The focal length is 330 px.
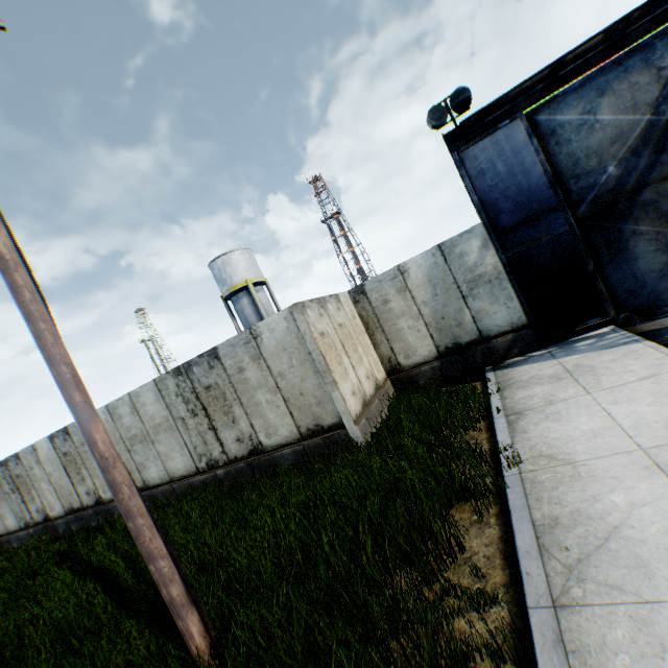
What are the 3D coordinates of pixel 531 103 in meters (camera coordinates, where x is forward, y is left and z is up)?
(7.73, -4.58, 5.33)

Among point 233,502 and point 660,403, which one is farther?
point 233,502

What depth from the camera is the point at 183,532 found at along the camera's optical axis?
7.13 m

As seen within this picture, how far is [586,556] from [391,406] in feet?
20.4

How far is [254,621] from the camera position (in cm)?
372

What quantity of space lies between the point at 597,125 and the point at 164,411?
1285cm

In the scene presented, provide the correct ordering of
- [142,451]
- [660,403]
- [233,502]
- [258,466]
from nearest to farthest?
[660,403] → [233,502] → [258,466] → [142,451]

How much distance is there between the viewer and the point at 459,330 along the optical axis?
929 cm

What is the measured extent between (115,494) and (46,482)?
12878mm

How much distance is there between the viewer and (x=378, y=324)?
10.1 m

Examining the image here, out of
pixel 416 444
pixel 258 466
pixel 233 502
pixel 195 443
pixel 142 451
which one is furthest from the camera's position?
pixel 142 451

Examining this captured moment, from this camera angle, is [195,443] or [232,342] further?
[195,443]

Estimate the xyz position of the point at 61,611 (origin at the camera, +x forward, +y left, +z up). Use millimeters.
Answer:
(6066, 4957, -5033)

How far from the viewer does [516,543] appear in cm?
343

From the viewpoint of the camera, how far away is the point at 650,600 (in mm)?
2449

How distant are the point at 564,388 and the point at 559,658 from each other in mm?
4702

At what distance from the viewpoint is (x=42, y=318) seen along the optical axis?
11.6ft

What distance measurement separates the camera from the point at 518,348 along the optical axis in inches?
347

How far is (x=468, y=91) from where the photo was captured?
327 inches

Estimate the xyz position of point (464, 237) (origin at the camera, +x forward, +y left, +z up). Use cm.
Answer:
(880, -345, 255)

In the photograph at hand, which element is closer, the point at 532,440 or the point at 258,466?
the point at 532,440

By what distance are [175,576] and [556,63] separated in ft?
39.4

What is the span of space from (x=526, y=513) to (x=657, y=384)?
313 cm
